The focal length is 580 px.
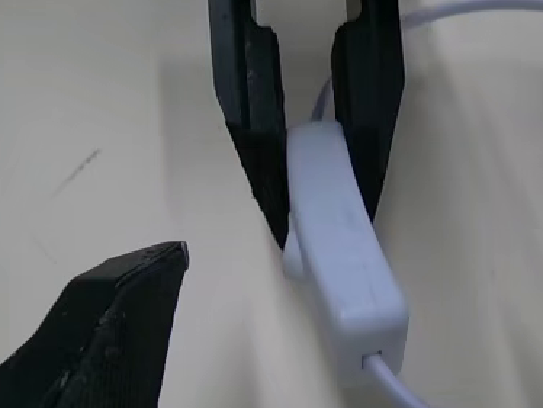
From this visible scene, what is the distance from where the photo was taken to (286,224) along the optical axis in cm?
13.2

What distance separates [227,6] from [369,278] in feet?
0.234

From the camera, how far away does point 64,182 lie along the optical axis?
0.190m

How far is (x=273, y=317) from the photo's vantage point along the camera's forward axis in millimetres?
168

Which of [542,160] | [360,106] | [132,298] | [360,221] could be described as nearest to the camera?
[132,298]

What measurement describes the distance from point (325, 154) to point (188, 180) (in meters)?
0.076

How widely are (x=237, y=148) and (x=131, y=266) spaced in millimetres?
51

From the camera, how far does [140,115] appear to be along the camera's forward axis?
203 mm

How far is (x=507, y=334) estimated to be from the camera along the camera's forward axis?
0.165 metres

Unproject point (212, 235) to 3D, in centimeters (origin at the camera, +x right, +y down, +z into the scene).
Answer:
(-1.8, 1.0, 18.0)

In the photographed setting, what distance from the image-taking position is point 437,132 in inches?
7.91

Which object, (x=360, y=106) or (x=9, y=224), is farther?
(x=9, y=224)

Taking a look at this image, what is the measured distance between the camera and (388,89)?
13.2 centimetres

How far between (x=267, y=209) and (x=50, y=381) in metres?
0.075

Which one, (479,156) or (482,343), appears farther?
(479,156)

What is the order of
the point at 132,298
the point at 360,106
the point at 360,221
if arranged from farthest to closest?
the point at 360,106 > the point at 360,221 > the point at 132,298

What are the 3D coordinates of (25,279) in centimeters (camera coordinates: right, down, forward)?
(-7.2, 2.2, 17.5)

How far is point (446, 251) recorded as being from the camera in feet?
0.585

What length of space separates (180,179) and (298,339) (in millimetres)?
65

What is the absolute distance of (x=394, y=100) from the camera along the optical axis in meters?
0.133

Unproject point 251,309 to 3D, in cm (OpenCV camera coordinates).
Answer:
(-0.5, 3.1, 16.9)

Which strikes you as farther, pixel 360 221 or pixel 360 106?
pixel 360 106
